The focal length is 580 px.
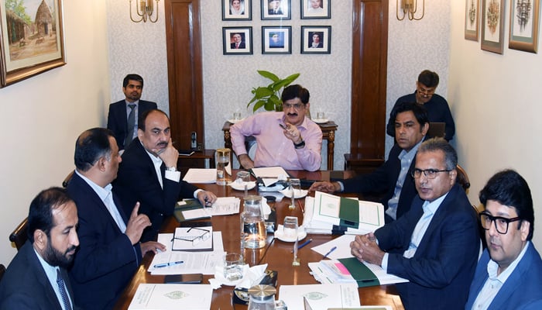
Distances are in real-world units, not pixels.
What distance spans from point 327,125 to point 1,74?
3.36 metres

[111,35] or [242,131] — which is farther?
[111,35]

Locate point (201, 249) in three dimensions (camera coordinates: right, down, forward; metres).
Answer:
(-0.33, 0.46, 2.79)

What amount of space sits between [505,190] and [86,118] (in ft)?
14.7

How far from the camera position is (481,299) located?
2.35 metres

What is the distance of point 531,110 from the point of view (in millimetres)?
3879

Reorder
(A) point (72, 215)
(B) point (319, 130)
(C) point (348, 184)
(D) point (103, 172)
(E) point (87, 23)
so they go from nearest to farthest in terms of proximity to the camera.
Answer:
(A) point (72, 215)
(D) point (103, 172)
(C) point (348, 184)
(B) point (319, 130)
(E) point (87, 23)

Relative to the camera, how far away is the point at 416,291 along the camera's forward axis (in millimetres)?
2549

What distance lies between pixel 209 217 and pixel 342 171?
131 centimetres

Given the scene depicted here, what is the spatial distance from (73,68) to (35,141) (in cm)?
119

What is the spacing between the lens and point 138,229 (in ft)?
9.07

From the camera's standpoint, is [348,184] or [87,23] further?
[87,23]

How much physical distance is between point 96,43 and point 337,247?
165 inches

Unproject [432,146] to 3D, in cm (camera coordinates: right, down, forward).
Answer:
(77, -4, 277)

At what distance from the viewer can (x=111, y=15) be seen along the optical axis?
20.9 feet

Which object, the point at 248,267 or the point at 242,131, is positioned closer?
the point at 248,267

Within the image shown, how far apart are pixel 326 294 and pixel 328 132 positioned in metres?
3.92

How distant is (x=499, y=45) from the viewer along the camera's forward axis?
15.1 ft

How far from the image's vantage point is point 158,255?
2.71m

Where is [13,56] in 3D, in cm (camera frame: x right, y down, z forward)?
(-177, -68, 398)

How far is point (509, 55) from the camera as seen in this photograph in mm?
4402

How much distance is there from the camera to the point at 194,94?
639cm

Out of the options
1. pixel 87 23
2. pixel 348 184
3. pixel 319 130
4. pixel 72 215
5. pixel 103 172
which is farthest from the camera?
pixel 87 23
